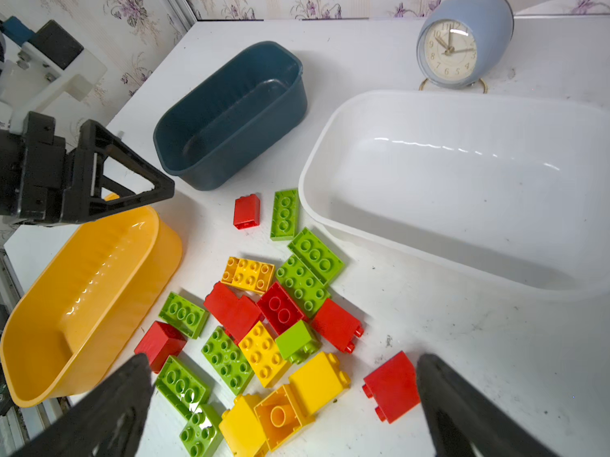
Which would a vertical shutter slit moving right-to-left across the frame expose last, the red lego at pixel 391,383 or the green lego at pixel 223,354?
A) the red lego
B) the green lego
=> B
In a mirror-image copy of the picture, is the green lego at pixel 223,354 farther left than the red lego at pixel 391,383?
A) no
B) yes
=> A
